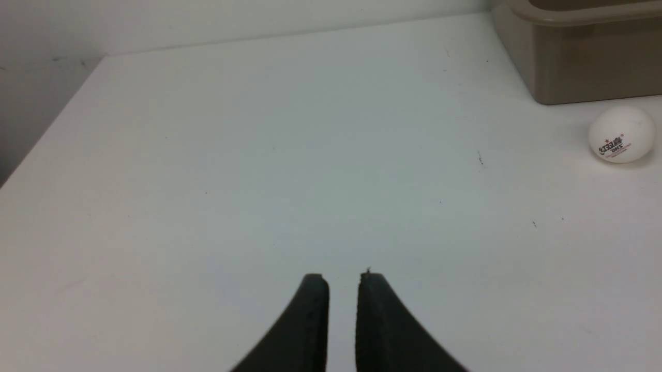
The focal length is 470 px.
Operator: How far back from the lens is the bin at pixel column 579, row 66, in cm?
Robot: ~35.3 cm.
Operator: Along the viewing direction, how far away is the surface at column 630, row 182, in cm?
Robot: ~32.0 cm.
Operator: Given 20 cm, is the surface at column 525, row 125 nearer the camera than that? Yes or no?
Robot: No.
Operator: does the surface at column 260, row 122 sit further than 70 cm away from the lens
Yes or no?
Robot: No.
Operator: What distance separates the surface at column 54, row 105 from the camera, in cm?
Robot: ~63.2 cm.
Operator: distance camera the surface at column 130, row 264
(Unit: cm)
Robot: ~32.1 cm.
